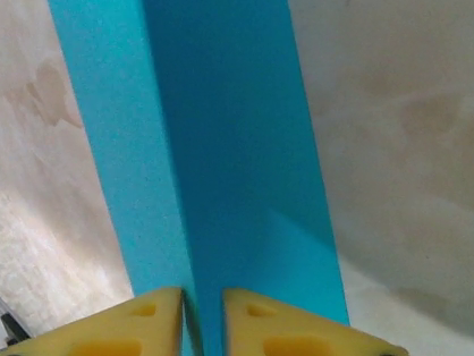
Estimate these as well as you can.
The paper seen at (200, 91) lies roughly 4.7 cm from the fingertips.
